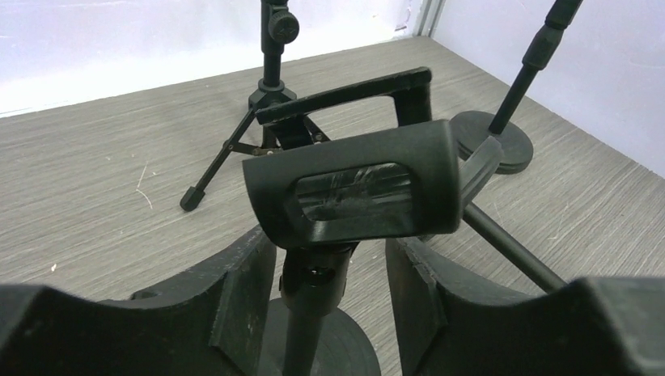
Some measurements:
(1) Depth to the surface at (627, 171), please. Round it. Answer in a sentence.
Solution: I'd estimate 45 cm.
(2) Please compare the surface at (37, 353) and the surface at (349, 340) and say which is nearer to the camera. Answer in a sentence.
Solution: Pretty sure it's the surface at (37, 353).
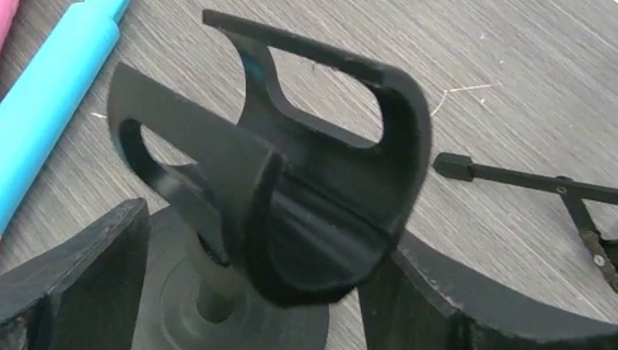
(3) Depth to the surface at (390, 317), please. Round it. Answer in a sentence.
Solution: I'd estimate 11 cm.
(4) Please compare the surface at (342, 147) and the surface at (43, 105) and say which is nearer to the camera. Answer in a sentence.
Solution: Pretty sure it's the surface at (342, 147).
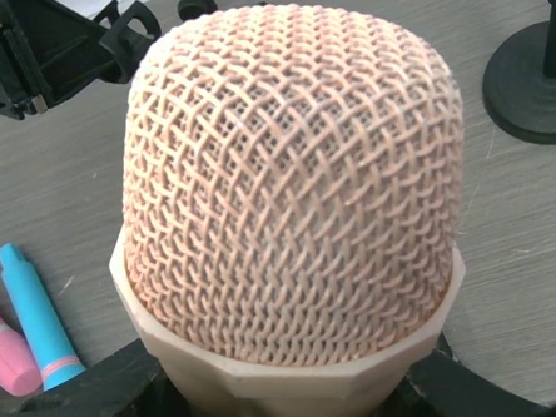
(5) Depth to the surface at (217, 175), please. Round it. Answer in a sentence.
Solution: I'd estimate 6 cm.
(6) Please compare the surface at (372, 83) and the surface at (552, 140) and say which is nearer to the camera. Answer in a sentence.
Solution: Pretty sure it's the surface at (372, 83).
